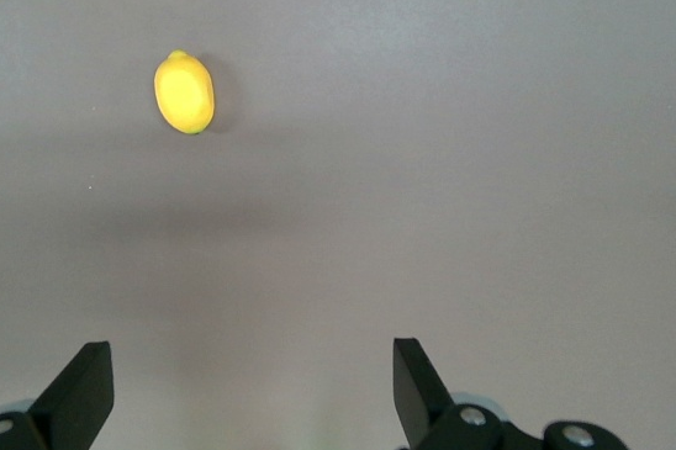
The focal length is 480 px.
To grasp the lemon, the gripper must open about 6.2 cm.
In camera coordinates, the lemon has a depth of 50.2 cm.
